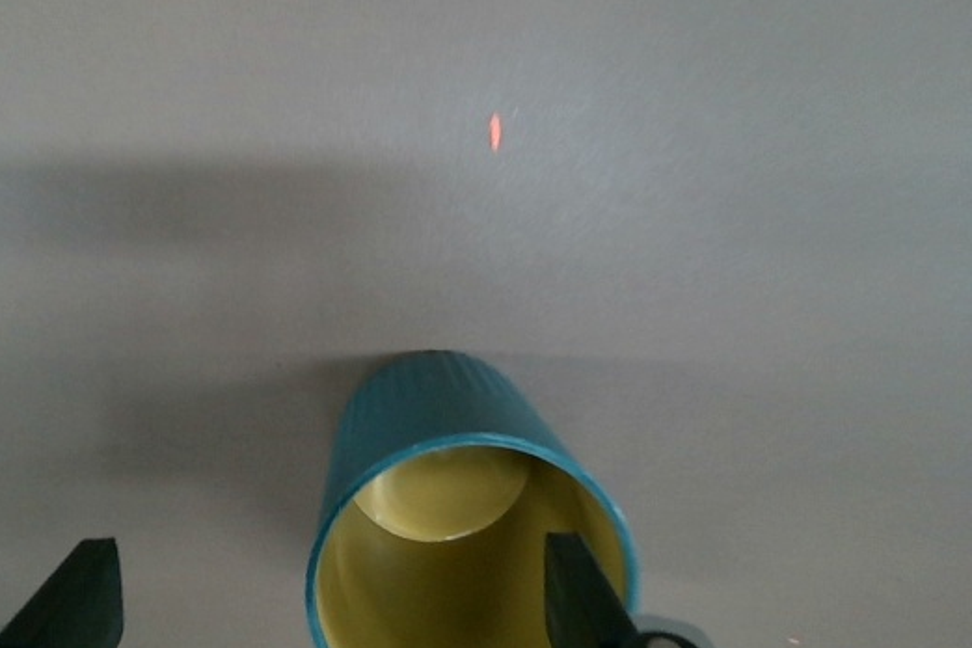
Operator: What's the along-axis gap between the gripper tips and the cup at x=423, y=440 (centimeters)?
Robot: 1.4 cm
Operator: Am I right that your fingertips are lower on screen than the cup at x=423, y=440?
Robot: yes
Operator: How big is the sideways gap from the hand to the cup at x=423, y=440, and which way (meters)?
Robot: 0.021 m right
